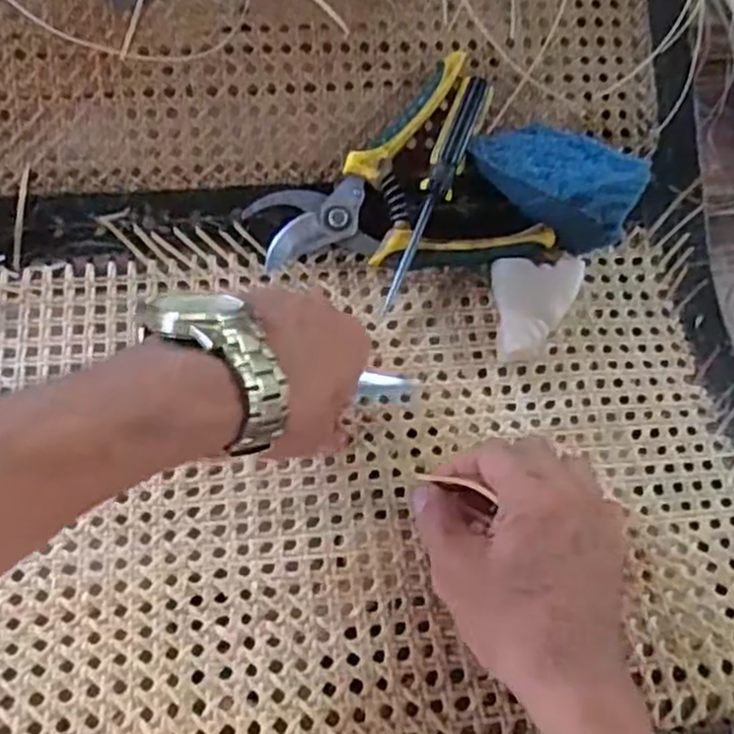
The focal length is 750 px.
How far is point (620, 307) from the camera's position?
0.505 metres

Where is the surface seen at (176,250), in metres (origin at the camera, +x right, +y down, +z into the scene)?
(-0.122, -0.075, 0.480)

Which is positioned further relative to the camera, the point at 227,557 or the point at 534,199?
the point at 534,199

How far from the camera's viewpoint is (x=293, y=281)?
48.0cm

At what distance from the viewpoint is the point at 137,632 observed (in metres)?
0.374

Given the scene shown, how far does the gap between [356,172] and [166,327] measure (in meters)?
0.223

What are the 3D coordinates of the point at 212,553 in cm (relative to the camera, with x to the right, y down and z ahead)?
(-8.1, 9.8, 39.5)

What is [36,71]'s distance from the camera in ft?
1.538

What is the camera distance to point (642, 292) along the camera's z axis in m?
0.512

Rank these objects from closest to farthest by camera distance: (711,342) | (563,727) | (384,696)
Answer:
(563,727)
(384,696)
(711,342)

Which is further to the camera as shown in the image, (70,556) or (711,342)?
(711,342)

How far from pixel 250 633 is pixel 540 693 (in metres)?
0.146

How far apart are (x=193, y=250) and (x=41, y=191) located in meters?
0.099

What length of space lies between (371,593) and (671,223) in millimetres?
327

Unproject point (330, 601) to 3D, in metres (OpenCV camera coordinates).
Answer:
(-0.019, 0.121, 0.389)

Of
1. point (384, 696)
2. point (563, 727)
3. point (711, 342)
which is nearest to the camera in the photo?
point (563, 727)

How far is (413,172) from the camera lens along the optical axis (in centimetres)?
50.1

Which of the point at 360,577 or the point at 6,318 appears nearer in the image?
the point at 360,577

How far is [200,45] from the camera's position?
48.0cm

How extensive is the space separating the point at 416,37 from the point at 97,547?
37.4 cm

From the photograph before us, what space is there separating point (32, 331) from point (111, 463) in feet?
0.746

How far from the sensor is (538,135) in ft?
1.585

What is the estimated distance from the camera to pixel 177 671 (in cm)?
36.6
